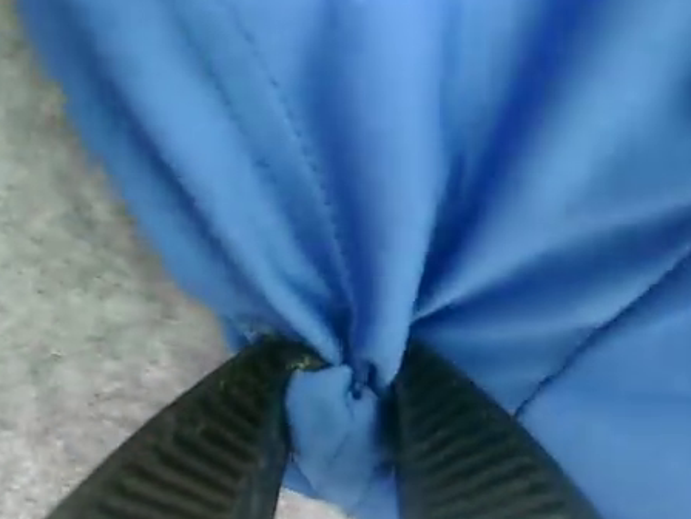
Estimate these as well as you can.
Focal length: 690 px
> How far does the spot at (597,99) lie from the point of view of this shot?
The depth is 9.3cm.
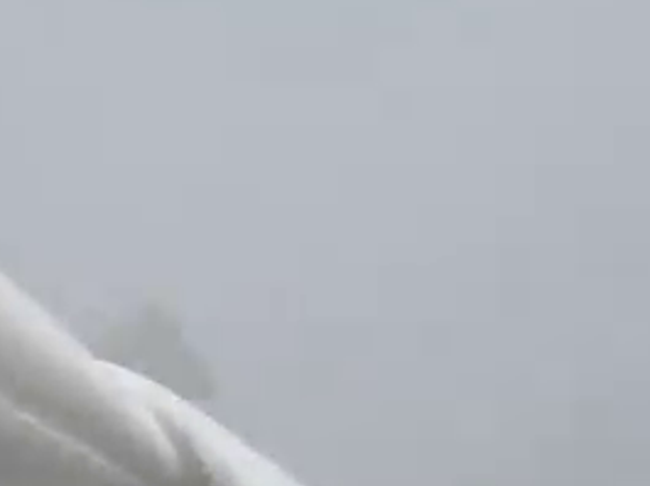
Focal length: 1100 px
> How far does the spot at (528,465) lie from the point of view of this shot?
The depth is 24.8cm.
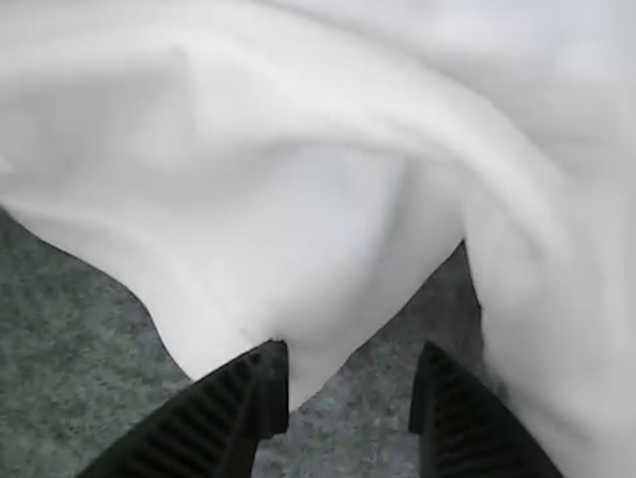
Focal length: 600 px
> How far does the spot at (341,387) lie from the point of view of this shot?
The depth is 15.7cm.
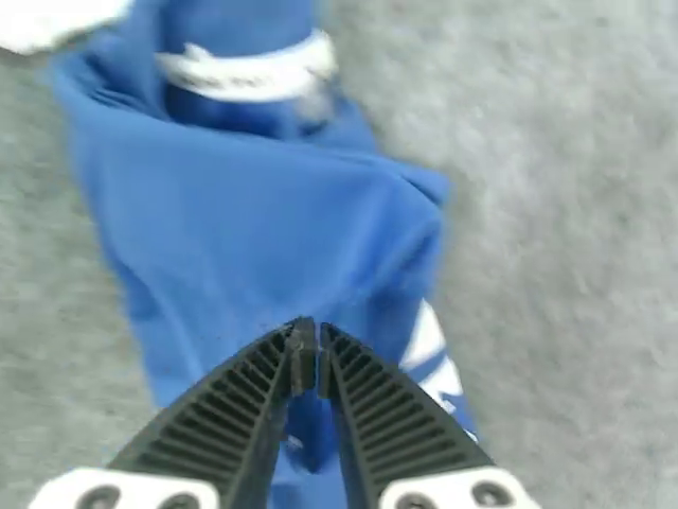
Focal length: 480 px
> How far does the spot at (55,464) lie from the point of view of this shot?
The depth is 19.7cm.
